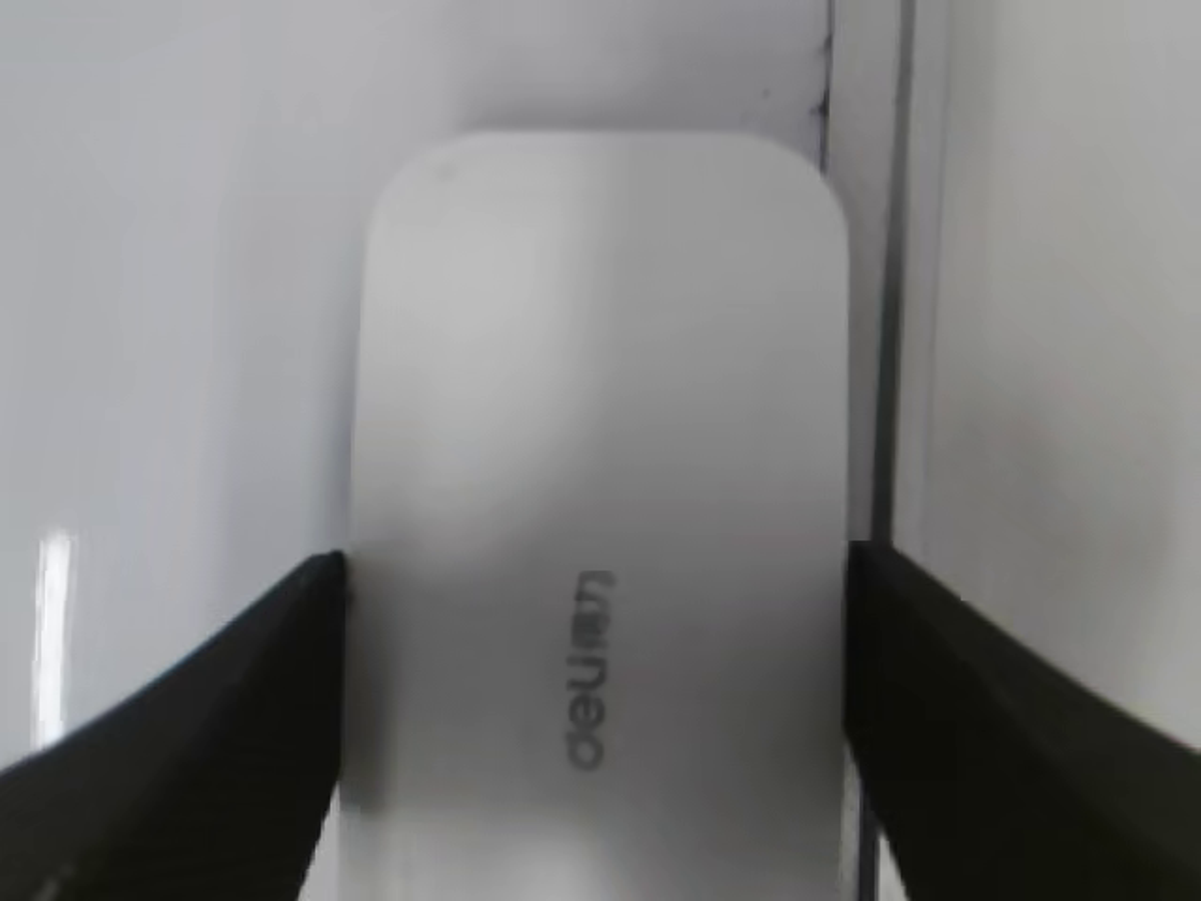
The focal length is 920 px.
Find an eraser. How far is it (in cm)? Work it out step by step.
Pixel: (603, 432)
Opposite edges: (350, 513), (846, 522)
Size in the image = √((846 − 350)² + (522 − 513)²) = 496 px
True size ≈ 6.0 cm
Distance = focal length × true size / size in the image = 920 × 6.0 / 496 = 11.1 cm
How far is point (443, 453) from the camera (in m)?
0.112
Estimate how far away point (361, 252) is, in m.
0.150
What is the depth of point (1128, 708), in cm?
14.4
